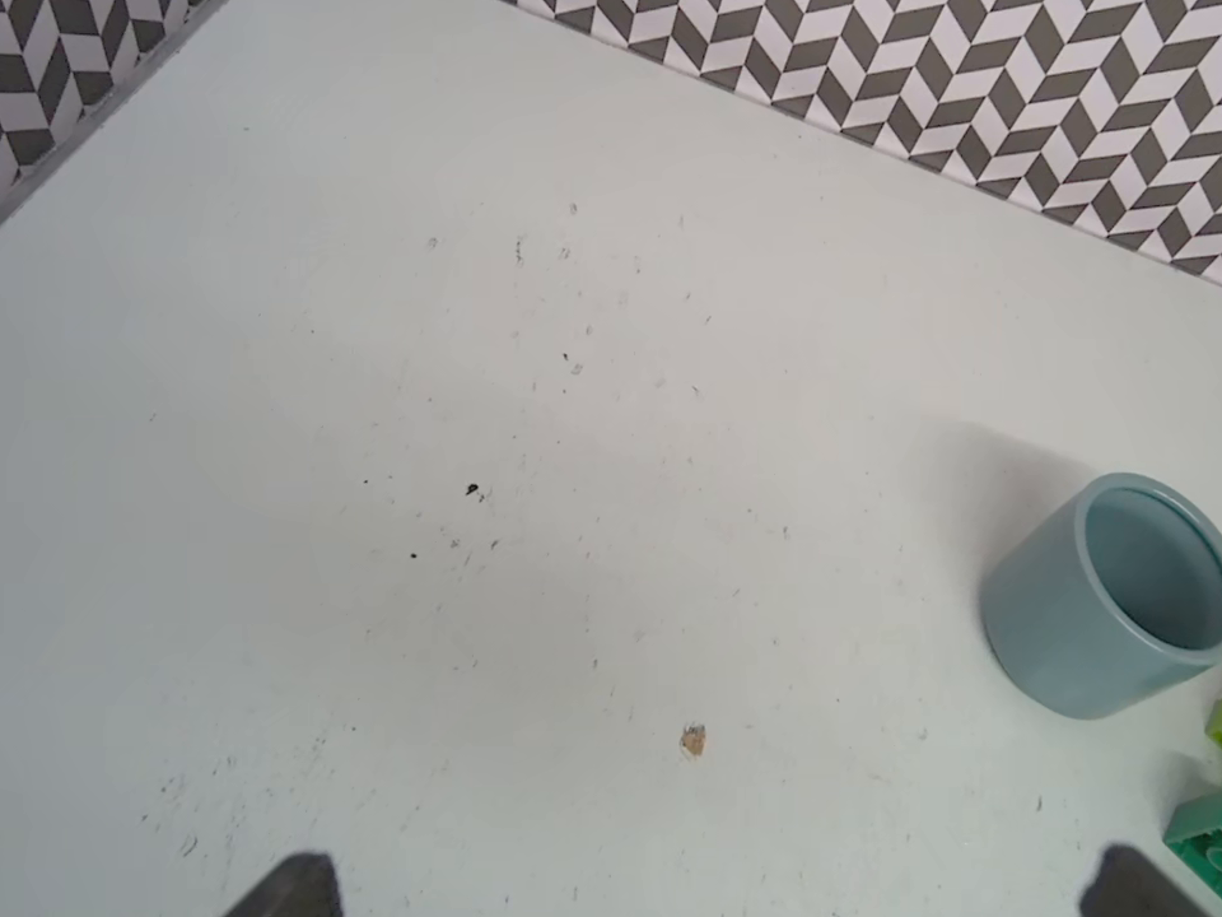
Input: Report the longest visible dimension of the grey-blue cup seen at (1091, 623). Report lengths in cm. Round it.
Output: 10
